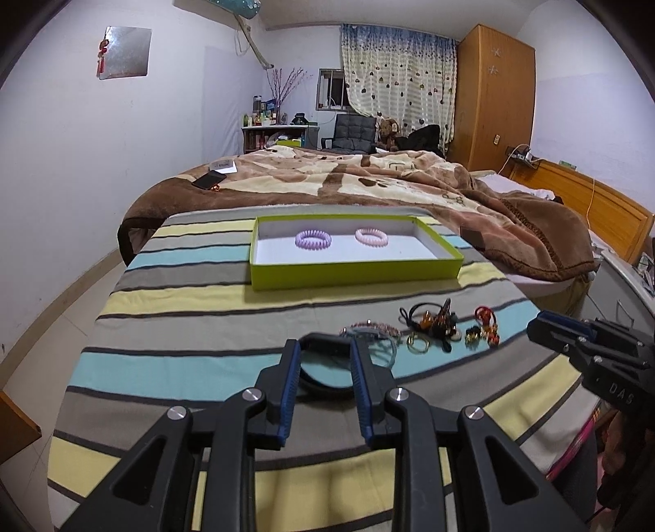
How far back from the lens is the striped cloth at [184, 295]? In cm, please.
~25.8 centimetres
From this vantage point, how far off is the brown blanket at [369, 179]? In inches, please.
~37.7 inches
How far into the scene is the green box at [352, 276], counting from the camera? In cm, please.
~28.6 centimetres
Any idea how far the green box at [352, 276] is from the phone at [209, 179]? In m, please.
~0.828 metres
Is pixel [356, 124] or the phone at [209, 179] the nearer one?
the phone at [209, 179]
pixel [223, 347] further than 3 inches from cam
yes
